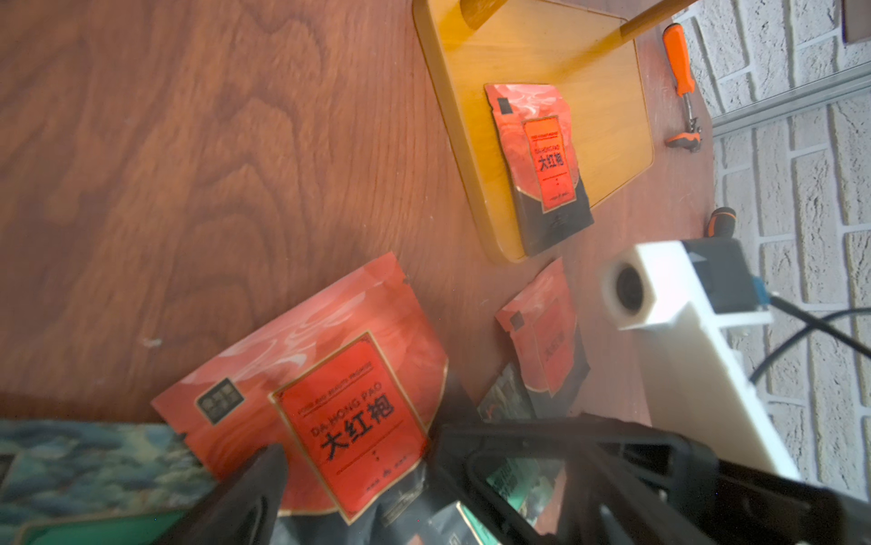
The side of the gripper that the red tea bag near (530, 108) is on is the right.
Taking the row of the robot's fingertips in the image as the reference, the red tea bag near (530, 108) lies above it.
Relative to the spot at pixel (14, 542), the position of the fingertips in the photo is higher.
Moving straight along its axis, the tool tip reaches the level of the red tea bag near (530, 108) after 14.0 cm.
